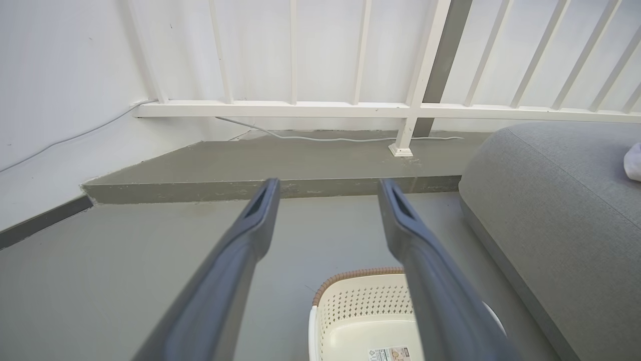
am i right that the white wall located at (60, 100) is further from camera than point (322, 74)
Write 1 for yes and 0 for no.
0
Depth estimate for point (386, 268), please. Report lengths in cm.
44.0 centimetres
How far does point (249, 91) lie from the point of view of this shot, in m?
0.926 metres
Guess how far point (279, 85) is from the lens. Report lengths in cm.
92.8 centimetres
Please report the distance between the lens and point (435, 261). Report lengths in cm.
6.6 centimetres
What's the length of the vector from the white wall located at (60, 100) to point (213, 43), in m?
0.425 metres
